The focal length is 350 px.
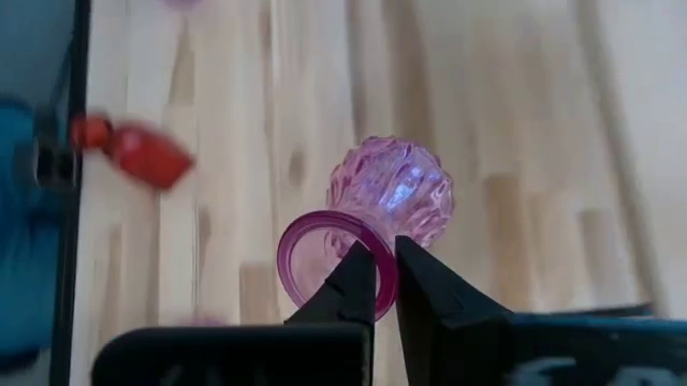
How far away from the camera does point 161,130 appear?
0.401 metres

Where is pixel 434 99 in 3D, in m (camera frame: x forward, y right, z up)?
(0.385, 0.094, 0.104)

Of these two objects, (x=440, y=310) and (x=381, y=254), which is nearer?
(x=440, y=310)

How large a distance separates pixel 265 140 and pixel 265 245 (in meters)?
0.116

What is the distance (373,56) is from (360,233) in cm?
34.2

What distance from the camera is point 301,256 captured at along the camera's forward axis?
0.116m

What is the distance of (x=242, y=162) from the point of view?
388 millimetres

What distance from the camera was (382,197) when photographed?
12.5 centimetres

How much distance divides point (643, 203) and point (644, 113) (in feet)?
0.319

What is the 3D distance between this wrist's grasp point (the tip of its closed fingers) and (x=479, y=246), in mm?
278

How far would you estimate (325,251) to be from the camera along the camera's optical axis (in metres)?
0.113

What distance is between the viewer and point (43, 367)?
1.183 feet

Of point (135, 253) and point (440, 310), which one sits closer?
point (440, 310)

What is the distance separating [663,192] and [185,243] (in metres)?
0.503

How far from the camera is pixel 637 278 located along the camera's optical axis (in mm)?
340

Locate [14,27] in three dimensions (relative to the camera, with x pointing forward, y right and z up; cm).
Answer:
(43.7, -42.2, 21.0)

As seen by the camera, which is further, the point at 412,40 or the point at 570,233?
the point at 412,40

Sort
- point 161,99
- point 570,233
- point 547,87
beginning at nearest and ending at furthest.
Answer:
1. point 570,233
2. point 547,87
3. point 161,99

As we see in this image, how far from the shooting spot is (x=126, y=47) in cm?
42.1

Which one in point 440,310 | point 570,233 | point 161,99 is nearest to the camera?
point 440,310

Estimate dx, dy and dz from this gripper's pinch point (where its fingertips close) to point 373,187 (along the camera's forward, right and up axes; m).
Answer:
(0.019, -0.002, 0.021)

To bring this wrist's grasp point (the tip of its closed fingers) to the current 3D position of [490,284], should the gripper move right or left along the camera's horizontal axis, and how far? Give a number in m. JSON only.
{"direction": "right", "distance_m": 0.131}

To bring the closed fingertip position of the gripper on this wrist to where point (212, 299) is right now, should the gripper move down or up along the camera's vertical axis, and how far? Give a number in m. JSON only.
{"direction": "down", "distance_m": 0.094}

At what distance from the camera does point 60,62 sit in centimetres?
42.1

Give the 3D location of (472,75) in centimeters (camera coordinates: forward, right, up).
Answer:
(38.6, 13.7, 13.1)

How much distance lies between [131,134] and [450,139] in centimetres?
31.5

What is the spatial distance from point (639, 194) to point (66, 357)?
0.619m
